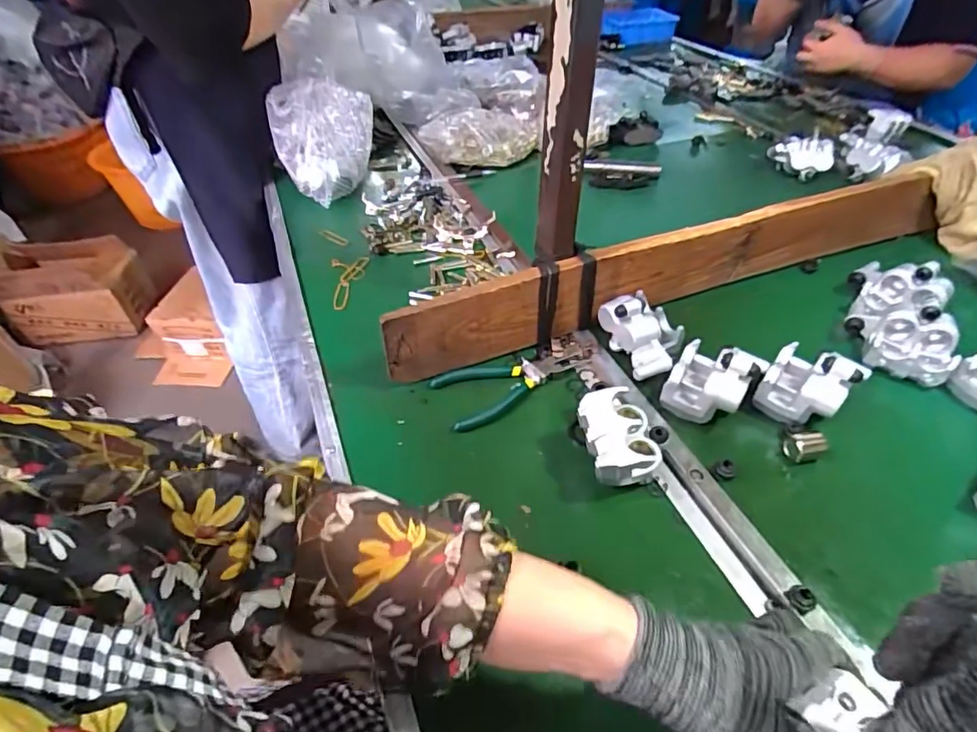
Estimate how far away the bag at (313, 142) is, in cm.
84.8
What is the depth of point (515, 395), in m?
0.549
